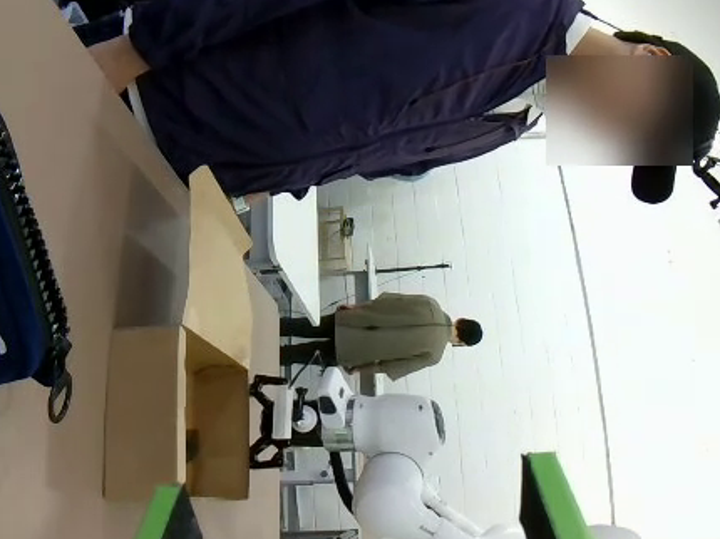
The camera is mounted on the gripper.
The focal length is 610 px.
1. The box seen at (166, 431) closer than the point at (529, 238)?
yes
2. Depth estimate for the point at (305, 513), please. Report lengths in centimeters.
375.4
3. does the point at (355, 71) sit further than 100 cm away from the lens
no
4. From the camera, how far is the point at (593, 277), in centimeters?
431.8
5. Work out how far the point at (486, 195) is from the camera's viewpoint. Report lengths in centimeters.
466.8
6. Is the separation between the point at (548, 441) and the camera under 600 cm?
yes
